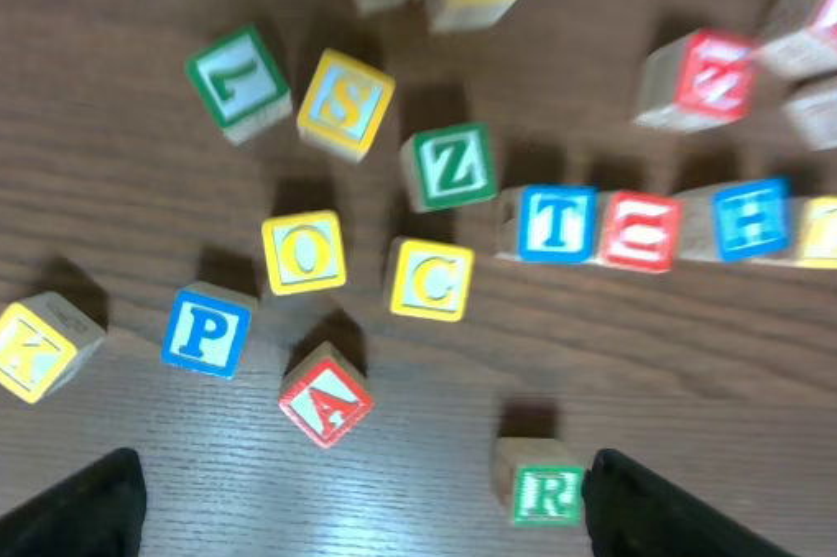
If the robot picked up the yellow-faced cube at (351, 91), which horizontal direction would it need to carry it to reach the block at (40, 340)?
left
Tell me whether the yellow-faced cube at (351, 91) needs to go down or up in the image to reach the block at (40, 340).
down
